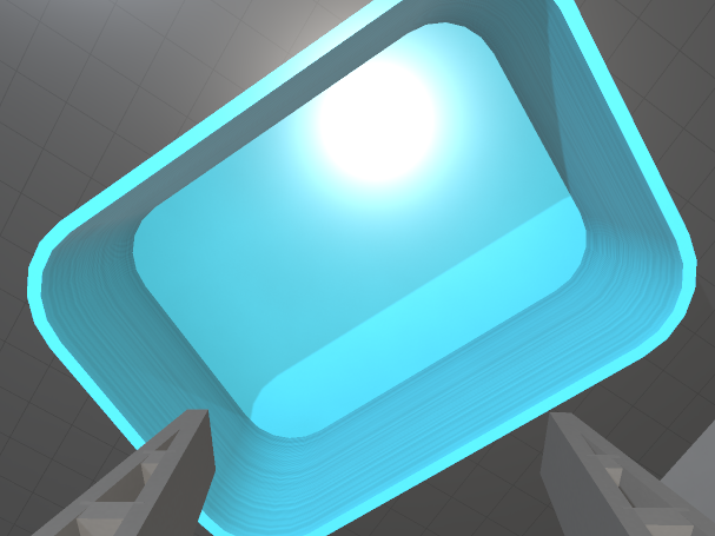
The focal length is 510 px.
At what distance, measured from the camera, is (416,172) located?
9.70 inches

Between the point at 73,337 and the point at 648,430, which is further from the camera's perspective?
the point at 648,430

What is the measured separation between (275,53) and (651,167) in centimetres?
16.6

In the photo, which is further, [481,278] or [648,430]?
[648,430]

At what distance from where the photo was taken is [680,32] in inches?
9.28

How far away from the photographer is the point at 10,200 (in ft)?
0.823

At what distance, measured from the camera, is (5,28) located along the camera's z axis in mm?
233

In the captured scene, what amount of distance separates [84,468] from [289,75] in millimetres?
251

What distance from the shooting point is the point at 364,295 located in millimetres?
260

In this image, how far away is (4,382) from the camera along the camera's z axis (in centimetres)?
27.3

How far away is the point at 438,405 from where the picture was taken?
0.229m

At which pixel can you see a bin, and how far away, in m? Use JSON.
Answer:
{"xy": [373, 259], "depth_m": 0.256}

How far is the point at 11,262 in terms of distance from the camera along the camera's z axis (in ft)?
0.846

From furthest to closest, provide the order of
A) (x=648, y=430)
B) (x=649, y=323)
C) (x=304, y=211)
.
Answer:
(x=648, y=430), (x=304, y=211), (x=649, y=323)

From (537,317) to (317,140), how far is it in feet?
0.449

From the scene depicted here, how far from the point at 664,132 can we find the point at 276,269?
0.202 m

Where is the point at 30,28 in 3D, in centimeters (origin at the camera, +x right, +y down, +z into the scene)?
(-15.0, -10.9, 23.3)

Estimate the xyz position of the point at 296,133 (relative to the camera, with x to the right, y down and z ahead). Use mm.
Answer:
(-29, -64, 242)
